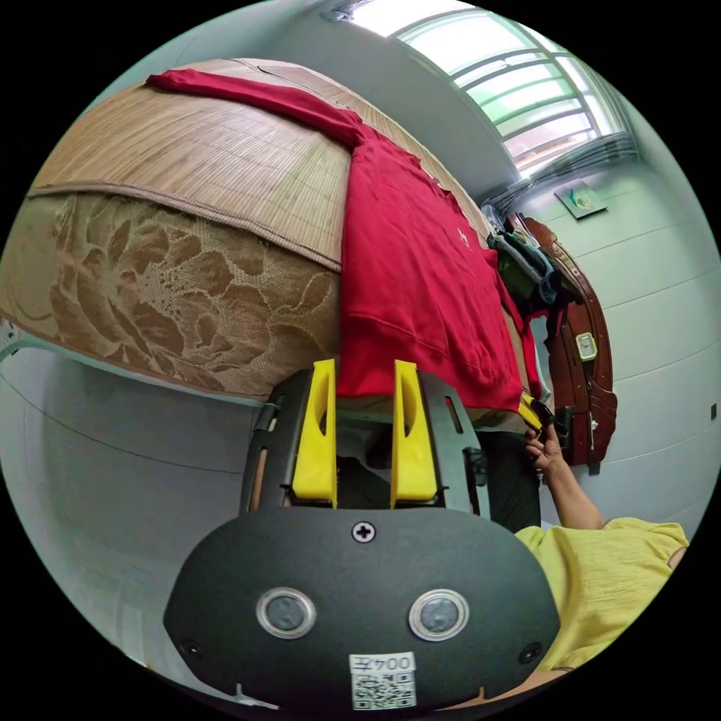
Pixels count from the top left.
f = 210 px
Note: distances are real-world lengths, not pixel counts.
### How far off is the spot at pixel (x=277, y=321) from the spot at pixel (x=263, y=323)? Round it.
1 centimetre

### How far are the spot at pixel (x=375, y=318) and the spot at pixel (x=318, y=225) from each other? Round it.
10 centimetres

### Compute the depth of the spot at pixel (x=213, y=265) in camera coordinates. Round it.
12 centimetres

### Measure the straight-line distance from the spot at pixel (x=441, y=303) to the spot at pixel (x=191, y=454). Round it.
64 centimetres

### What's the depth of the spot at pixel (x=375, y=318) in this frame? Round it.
16 centimetres

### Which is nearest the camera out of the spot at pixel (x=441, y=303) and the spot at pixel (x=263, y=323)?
the spot at pixel (x=263, y=323)

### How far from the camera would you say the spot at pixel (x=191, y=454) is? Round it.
41 centimetres

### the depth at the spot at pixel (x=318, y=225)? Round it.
17 centimetres

